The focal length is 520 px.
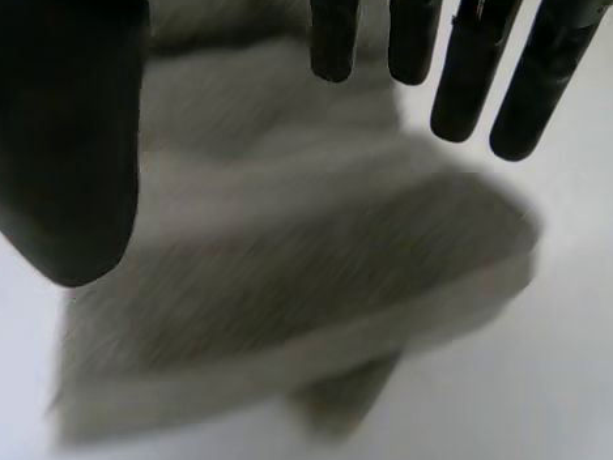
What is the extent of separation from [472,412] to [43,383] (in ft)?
0.598

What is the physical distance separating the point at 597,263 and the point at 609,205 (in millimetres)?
71

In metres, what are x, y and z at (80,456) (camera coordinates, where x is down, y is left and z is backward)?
(0.081, 0.081, -0.186)

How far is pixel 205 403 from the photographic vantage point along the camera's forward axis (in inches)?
8.13

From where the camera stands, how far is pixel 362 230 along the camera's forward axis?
0.906 ft

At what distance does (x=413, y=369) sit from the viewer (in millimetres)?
241

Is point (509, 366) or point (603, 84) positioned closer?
point (509, 366)

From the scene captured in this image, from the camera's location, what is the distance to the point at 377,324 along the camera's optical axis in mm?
247

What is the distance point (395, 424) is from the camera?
0.223 metres

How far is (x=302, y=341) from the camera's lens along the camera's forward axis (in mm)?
233

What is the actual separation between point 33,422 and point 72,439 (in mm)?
16

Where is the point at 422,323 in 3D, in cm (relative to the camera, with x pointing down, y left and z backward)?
(4.6, -5.8, -25.4)

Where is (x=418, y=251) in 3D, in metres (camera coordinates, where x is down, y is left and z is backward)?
(0.012, -0.061, -0.278)

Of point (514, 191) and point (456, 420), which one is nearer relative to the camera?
point (456, 420)

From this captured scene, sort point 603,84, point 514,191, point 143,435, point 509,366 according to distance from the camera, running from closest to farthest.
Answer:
point 143,435 → point 509,366 → point 514,191 → point 603,84

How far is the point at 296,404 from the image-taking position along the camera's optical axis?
0.215m

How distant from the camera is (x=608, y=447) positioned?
0.241 m

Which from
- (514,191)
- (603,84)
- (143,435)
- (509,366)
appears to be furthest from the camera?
(603,84)

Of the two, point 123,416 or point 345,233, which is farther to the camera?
point 345,233

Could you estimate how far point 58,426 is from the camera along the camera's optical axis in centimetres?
19.0

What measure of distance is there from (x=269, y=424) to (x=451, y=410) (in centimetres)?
8.5

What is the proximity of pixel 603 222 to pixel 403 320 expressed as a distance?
0.648 ft

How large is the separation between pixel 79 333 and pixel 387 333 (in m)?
0.136
